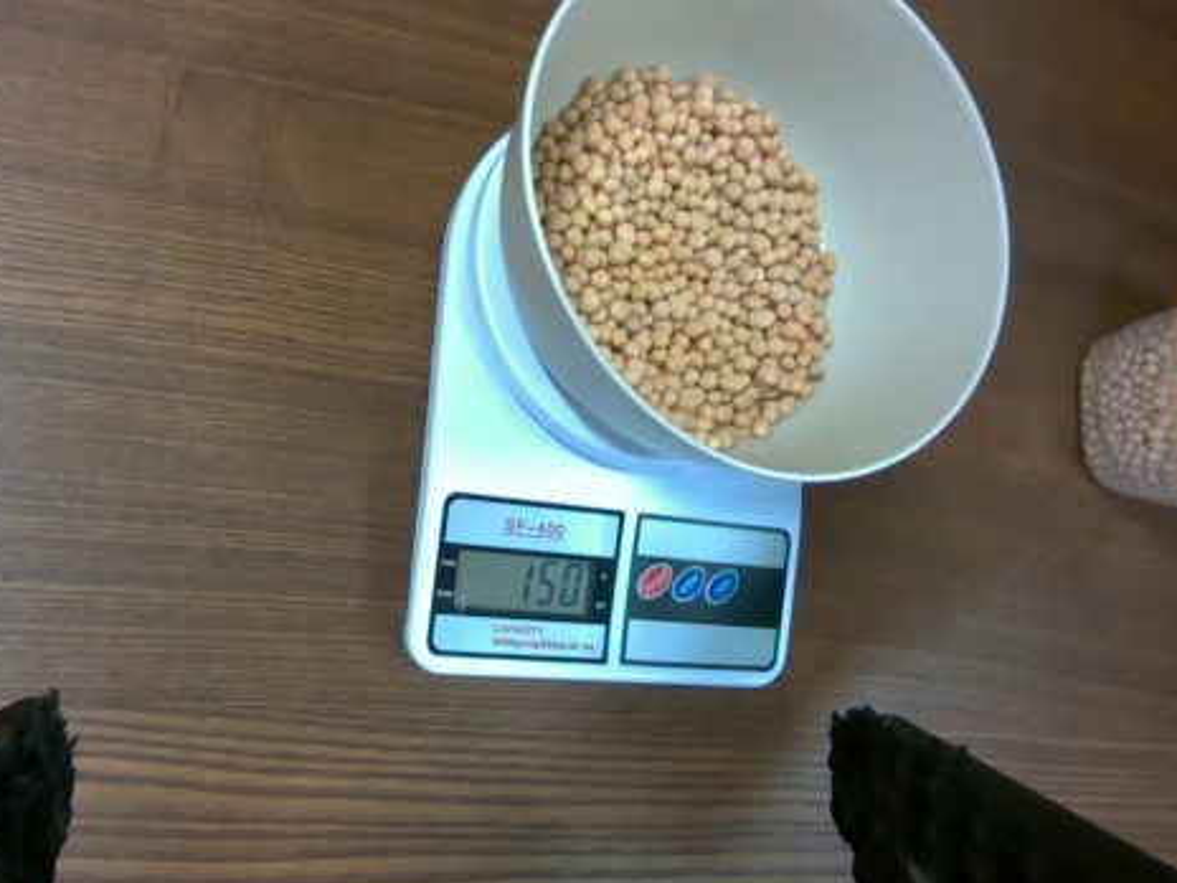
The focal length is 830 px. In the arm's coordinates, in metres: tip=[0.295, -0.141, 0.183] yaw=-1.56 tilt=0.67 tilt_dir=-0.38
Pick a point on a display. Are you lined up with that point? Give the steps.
Display: at (506, 582)
Going straight down, the gripper lands at: (302, 640)
Offset right in the picture ~ 0.066 m
Offset up in the picture ~ 0.020 m
Picture right, in the arm's axes = (cos(yaw), sin(yaw)) = (cos(-1.56), sin(-1.56)) = (0.011, -1.000)
Picture up, in the arm's axes = (-sin(yaw), cos(yaw)) = (1.000, 0.011)
Move = offset right * picture right + offset up * picture up = 0.066 * (0.011, -1.000) + 0.020 * (1.000, 0.011) = (0.021, -0.066) m
Goal = tip + move = (0.295, -0.141) + (0.021, -0.066) = (0.316, -0.207) m
Length of the move = sqrt(0.021**2 + (-0.066)**2) = 0.069 m
Lined up (within 0.02 m)? 0.069 >= 0.02, so no
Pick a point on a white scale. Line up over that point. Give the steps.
White scale: at (602, 554)
Going straight down, the gripper lands at: (302, 640)
Offset right in the picture ~ 0.102 m
Offset up in the picture ~ 0.031 m
Picture right, in the arm's axes = (cos(yaw), sin(yaw)) = (cos(-1.56), sin(-1.56)) = (0.011, -1.000)
Picture up, in the arm's axes = (-sin(yaw), cos(yaw)) = (1.000, 0.011)
Move = offset right * picture right + offset up * picture up = 0.102 * (0.011, -1.000) + 0.031 * (1.000, 0.011) = (0.032, -0.102) m
Goal = tip + move = (0.295, -0.141) + (0.032, -0.102) = (0.327, -0.243) m
Length of the move = sqrt(0.032**2 + (-0.102)**2) = 0.107 m
Already lined up (within 0.02 m)? 0.107 >= 0.02, so no
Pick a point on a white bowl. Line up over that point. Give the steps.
White bowl: at (838, 62)
Going straight down, the gripper lands at: (302, 640)
Offset right in the picture ~ 0.161 m
Offset up in the picture ~ 0.195 m
Picture right, in the arm's axes = (cos(yaw), sin(yaw)) = (cos(-1.56), sin(-1.56)) = (0.011, -1.000)
Picture up, in the arm's axes = (-sin(yaw), cos(yaw)) = (1.000, 0.011)
Move = offset right * picture right + offset up * picture up = 0.161 * (0.011, -1.000) + 0.195 * (1.000, 0.011) = (0.197, -0.159) m
Goal = tip + move = (0.295, -0.141) + (0.197, -0.159) = (0.492, -0.300) m
Length of the move = sqrt(0.197**2 + (-0.159)**2) = 0.253 m
Already lined up (within 0.02 m)? 0.253 >= 0.02, so no
